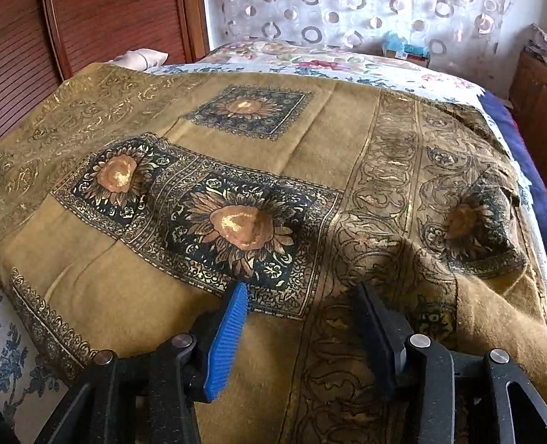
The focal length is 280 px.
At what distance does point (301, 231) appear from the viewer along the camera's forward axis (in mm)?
140

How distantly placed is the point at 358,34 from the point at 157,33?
1347 mm

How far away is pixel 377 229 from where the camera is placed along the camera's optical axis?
0.442 ft

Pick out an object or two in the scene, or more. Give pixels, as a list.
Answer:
- cloth (222, 181)

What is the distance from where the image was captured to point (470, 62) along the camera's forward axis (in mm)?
1354

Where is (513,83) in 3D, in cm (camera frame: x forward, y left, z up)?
(124.9, -165.8, 99.3)

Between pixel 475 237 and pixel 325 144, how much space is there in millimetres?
122

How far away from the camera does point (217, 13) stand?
173.0 centimetres

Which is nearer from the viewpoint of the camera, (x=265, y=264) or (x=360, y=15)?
(x=265, y=264)

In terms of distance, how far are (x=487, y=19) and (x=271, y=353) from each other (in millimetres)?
2171

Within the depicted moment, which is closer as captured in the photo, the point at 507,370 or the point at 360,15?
the point at 507,370

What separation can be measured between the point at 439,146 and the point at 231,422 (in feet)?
0.751

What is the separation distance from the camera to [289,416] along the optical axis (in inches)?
3.51

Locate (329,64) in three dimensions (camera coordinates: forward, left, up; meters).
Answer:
(1.141, -0.246, 0.731)

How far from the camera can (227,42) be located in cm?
190.9

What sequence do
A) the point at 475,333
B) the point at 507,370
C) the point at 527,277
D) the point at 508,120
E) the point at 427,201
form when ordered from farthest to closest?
the point at 508,120
the point at 427,201
the point at 527,277
the point at 475,333
the point at 507,370

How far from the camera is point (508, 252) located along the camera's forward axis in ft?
0.362

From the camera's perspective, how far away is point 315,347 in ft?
0.347
